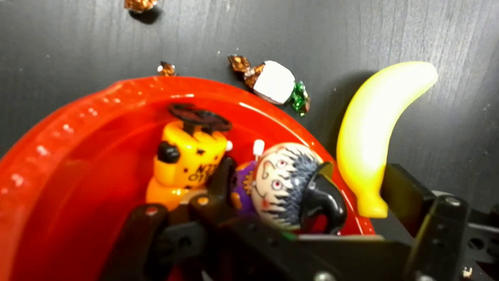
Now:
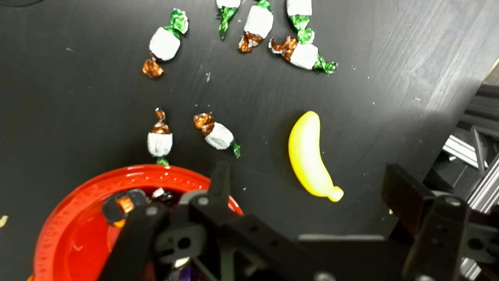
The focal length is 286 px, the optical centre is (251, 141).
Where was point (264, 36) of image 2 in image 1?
out of view
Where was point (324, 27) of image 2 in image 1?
out of view
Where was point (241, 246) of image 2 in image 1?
on the gripper
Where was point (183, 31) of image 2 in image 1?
out of view
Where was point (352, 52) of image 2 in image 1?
out of view
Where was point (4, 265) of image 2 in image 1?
out of view
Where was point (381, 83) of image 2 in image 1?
out of view
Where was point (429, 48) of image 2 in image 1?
out of view
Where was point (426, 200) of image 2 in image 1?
on the gripper
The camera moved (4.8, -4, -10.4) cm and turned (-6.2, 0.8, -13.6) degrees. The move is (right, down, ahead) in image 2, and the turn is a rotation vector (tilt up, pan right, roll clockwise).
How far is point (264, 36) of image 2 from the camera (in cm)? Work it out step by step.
Same point in image 1: out of view, so can't triangulate
Depth by eye ≈ 24.9 cm
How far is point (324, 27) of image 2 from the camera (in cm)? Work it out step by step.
Same point in image 1: out of view, so can't triangulate
Depth by eye ≈ 26.1 cm
